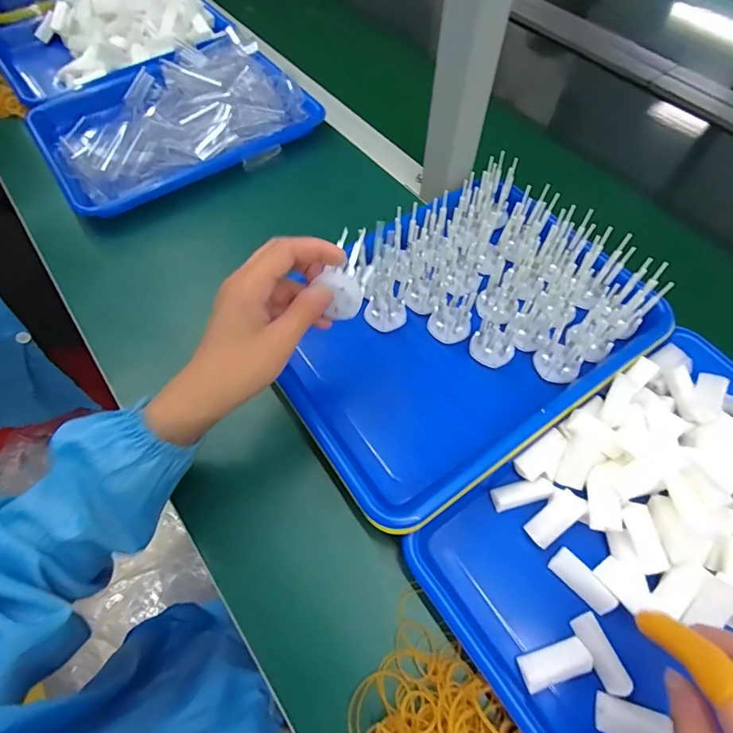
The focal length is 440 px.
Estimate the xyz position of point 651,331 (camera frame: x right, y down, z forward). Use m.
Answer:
(0.257, -0.032, 0.398)

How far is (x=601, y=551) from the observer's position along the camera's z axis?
0.325m

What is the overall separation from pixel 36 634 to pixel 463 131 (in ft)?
1.706

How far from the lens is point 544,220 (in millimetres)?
424

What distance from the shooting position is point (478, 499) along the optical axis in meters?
0.352

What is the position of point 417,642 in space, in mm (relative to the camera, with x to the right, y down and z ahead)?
(36, 193, 309)

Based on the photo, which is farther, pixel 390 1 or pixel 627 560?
pixel 390 1

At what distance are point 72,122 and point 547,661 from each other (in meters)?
0.790

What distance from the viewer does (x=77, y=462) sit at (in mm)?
270

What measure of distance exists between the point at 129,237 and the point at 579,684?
60.4cm

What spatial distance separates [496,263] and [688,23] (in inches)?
71.00

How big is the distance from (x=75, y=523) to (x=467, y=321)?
0.331 m

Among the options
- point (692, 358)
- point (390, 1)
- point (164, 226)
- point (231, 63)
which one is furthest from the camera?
point (390, 1)

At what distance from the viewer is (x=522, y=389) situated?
0.397 meters

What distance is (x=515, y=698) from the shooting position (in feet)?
0.950

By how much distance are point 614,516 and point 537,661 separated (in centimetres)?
11.4

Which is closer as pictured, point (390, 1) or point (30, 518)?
point (30, 518)

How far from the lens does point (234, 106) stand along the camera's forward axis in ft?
1.839

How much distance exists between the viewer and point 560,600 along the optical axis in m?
0.320

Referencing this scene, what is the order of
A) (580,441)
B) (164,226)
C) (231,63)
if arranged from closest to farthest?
(580,441) < (164,226) < (231,63)

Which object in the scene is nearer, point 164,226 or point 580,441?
point 580,441

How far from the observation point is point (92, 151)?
52.0cm

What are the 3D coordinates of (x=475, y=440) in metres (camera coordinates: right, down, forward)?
(0.096, 0.065, 0.389)
